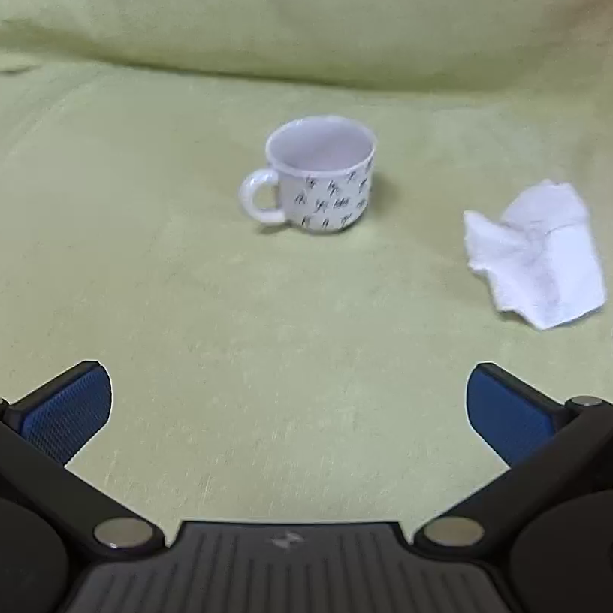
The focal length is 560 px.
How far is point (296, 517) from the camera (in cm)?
29.1
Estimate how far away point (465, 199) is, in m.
0.50
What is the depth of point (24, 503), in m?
0.07
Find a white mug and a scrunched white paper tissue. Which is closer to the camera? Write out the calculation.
White mug: at (309, 199), depth ≈ 44.2 cm
Scrunched white paper tissue: at (538, 260), depth ≈ 39.1 cm
Comparison: 39.1 < 44.2
Closer: scrunched white paper tissue
